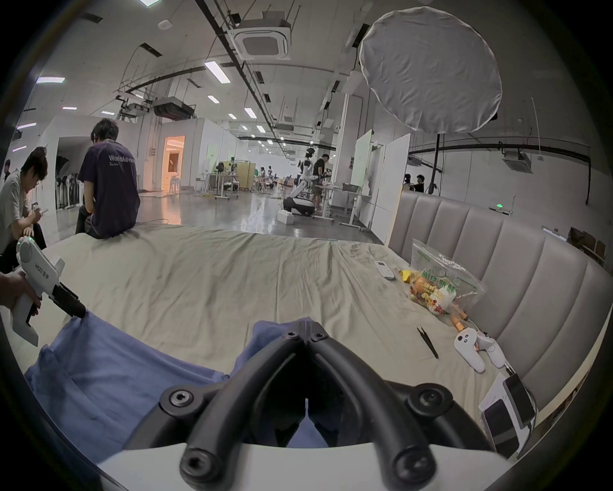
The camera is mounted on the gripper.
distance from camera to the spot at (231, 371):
23.7 cm
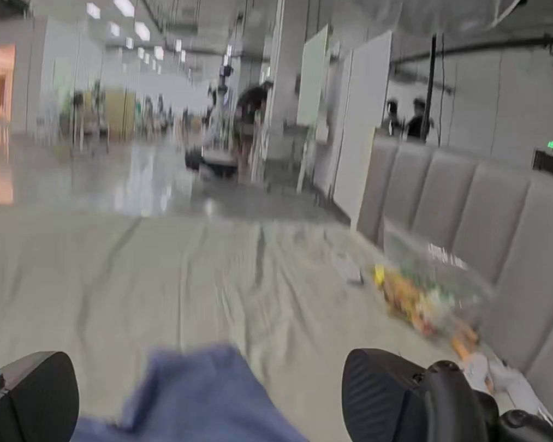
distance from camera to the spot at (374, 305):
65.1 cm
